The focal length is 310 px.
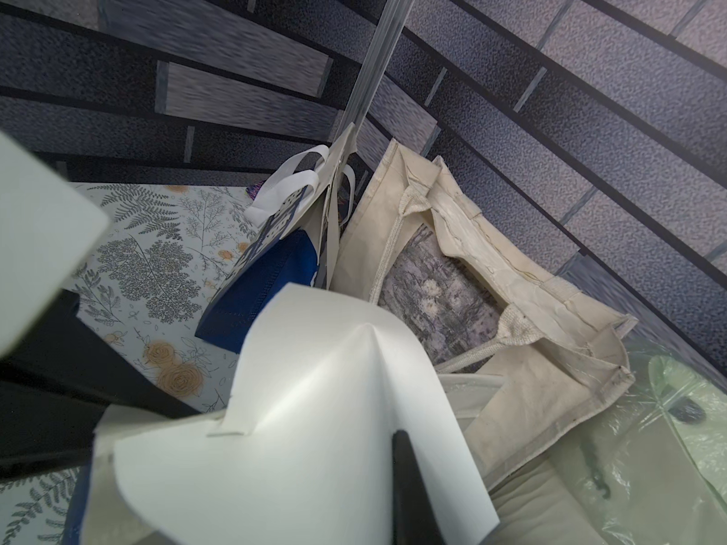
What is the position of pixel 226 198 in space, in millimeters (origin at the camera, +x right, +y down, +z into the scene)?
(-266, -136, 625)

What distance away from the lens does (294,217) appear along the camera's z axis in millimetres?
299

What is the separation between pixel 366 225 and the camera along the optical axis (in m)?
0.443

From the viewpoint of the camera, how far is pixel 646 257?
1.426ft

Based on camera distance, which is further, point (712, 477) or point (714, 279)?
point (714, 279)

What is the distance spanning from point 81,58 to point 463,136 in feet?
1.951

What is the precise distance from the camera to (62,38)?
41.8 cm

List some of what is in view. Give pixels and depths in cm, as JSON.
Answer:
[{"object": "bin", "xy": [724, 424], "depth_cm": 31.1}]

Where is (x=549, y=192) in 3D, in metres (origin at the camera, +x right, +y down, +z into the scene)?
(0.325, -0.130, 0.509)

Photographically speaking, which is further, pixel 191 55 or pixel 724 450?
pixel 191 55

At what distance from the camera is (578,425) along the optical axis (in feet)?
0.826

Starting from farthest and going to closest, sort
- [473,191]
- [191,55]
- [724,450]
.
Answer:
[473,191] → [191,55] → [724,450]

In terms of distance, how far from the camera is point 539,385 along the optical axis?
0.280 metres

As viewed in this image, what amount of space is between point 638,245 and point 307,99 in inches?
26.12

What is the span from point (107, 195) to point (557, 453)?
0.675 metres

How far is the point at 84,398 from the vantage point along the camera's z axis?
0.364ft

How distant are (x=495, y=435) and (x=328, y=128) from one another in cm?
69.4

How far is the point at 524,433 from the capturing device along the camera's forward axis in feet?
0.949
